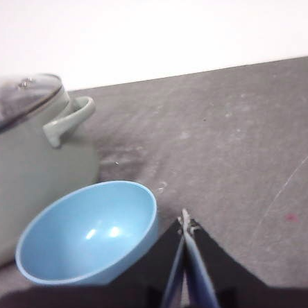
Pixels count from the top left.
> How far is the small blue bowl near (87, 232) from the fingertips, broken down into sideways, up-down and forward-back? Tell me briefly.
The fingertips need to go 9.9 cm to the left, 10.6 cm down and 15.6 cm forward.
